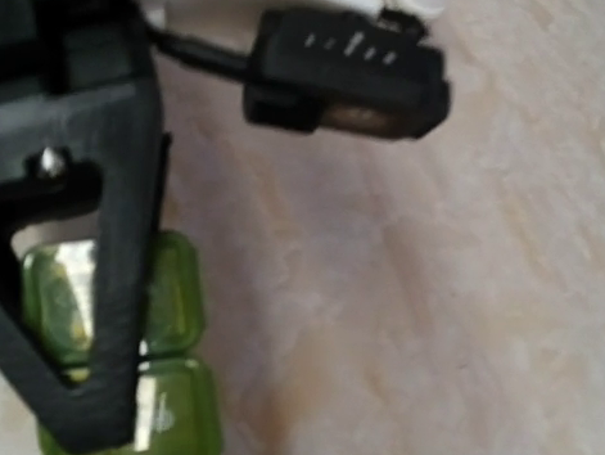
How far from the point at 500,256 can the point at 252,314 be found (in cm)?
14.4

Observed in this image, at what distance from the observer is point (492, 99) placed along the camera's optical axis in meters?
0.401

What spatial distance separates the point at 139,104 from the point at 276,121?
2.15 inches

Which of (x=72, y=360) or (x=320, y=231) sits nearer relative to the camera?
(x=72, y=360)

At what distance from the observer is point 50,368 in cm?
13.5

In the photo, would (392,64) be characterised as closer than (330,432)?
Yes

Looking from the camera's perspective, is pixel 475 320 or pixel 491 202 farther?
pixel 491 202

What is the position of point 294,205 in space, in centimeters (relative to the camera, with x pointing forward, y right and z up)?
(31.0, -0.4, 1.1)

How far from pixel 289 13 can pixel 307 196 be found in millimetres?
163

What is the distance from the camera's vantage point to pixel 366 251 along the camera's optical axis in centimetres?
31.3

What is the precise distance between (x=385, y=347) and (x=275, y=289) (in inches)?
2.23

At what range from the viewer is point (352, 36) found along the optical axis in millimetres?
159

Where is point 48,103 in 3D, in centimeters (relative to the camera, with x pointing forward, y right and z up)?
(12.4, -5.1, 2.4)

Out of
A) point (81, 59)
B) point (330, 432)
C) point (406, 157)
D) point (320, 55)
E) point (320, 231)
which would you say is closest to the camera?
point (81, 59)

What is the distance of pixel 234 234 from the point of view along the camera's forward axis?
0.956ft

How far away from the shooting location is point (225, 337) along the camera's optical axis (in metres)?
0.268

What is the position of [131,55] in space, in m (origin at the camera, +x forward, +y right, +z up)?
(0.131, -0.036, 0.035)

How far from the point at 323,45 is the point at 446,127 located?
0.753ft

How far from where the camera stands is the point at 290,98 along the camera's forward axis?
6.40 inches

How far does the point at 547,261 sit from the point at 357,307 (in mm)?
127

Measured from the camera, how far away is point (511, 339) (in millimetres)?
320

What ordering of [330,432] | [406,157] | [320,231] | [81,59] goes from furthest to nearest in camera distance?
1. [406,157]
2. [320,231]
3. [330,432]
4. [81,59]

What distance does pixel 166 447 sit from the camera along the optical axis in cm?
14.5
